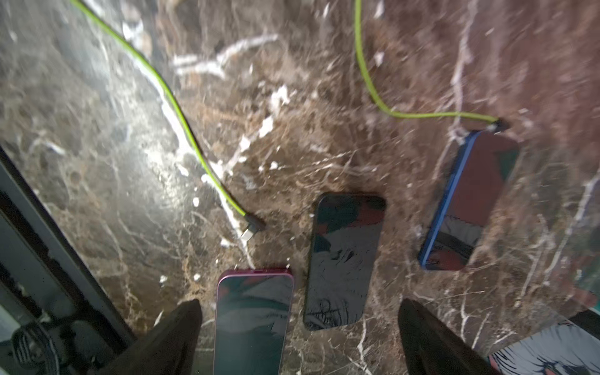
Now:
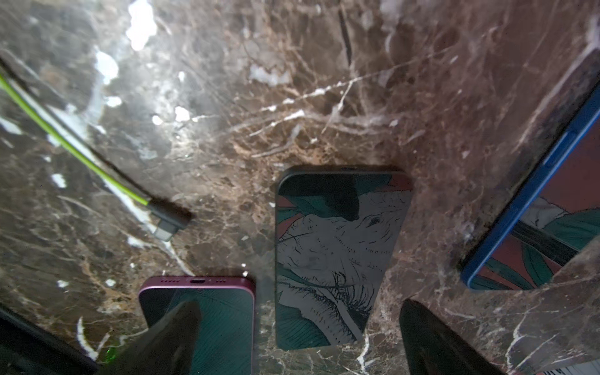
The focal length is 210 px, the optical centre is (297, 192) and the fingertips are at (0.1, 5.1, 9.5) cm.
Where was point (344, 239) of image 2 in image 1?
[350, 239]
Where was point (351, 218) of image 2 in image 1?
[354, 225]
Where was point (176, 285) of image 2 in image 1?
[246, 274]
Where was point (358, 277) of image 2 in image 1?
[358, 267]
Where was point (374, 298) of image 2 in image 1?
[368, 285]
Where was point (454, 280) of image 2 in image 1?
[416, 267]
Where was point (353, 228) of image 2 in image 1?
[356, 231]
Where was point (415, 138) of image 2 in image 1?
[384, 177]
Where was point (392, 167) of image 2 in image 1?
[374, 193]
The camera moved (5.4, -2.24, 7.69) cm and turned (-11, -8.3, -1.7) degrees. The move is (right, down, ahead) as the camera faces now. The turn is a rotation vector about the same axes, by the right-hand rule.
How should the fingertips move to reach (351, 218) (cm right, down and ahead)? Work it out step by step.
Same point in image 1: (354, 225)
Lens distortion: small
With the camera's turn undone = (354, 225) rotated by (11, 8.3, 1.7) degrees = (387, 187)
Disparity in x = 387 - 351 = 36 px
Pixels from centre = 387 - 297 = 90 px
Depth = (focal length * move right - pixels from centre * move ahead) / disparity = (210 * 5.4 - 90 * 7.69) / 36 = (1134 - 692.1) / 36 = 441.9 / 36 = 12.3 cm
Right of the camera = (x - centre x) * depth / focal length = (351 - 297) * 12.3 / 210 = 3.2 cm
Down from the camera = (y - centre y) * depth / focal length = (218 - 192) * 12.3 / 210 = 1.5 cm
From the fingertips = (right, down, depth) - fingertips = (3.2, 1.5, 12.3) - (0.1, 5.1, 9.5) = (3.1, -3.6, 2.8) cm
Between the fingers? no
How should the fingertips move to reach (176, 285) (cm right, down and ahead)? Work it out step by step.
Same point in image 1: (246, 274)
Lens distortion: small
With the camera's turn undone = (246, 274) rotated by (11, 8.3, 1.7) degrees = (278, 228)
Disparity in x = 278 - 176 = 102 px
Pixels from centre = 278 - 297 = -19 px
Depth = (focal length * move right - pixels from centre * move ahead) / disparity = (210 * 5.4 - (-19) * 7.69) / 102 = (1134 - (-146.11)) / 102 = 1280.11 / 102 = 12.6 cm
Right of the camera ≈ -7.3 cm
Down from the camera ≈ 5.2 cm
From the fingertips = (right, down, depth) - fingertips = (-7.3, 5.2, 12.6) - (0.1, 5.1, 9.5) = (-7.4, 0.1, 3.1) cm
Between the fingers? no
